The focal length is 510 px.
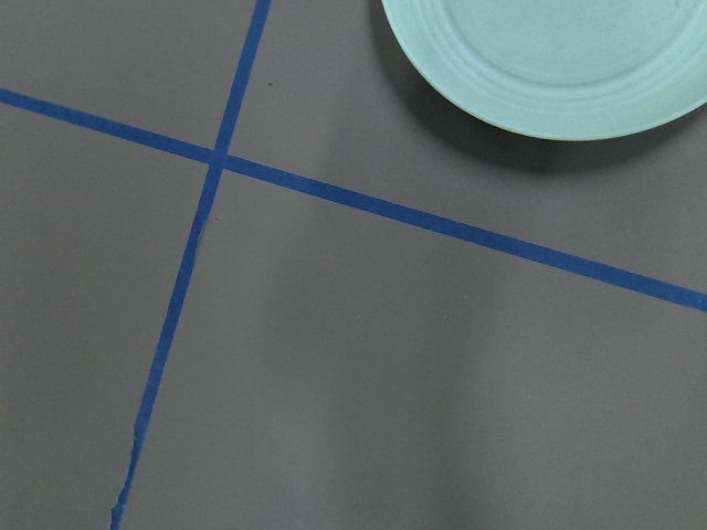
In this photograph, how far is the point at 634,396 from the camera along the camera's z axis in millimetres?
307

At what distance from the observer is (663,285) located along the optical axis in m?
0.30

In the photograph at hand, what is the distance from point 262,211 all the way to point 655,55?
10.09 inches

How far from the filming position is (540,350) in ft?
1.04

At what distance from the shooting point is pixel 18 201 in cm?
37.4

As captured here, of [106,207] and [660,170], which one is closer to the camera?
[660,170]

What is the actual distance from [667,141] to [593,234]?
6.9 cm

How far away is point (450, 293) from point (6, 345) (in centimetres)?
32.8

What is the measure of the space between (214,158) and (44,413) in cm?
22.7

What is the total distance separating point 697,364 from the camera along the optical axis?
301 mm

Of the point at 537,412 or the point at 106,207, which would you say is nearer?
the point at 537,412

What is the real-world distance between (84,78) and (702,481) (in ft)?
1.58

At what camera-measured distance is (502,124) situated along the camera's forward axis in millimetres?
290

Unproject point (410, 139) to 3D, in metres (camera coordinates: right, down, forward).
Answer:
(0.036, -0.079, 0.327)

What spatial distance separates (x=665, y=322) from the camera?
0.30 metres

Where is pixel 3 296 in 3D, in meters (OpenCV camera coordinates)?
(-0.260, 0.025, 0.378)

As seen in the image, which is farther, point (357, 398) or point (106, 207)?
point (106, 207)

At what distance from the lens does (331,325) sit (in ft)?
1.11

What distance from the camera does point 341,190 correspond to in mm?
335

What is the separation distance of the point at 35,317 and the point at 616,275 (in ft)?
1.31

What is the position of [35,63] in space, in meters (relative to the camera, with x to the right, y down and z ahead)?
(-0.232, -0.146, 0.370)
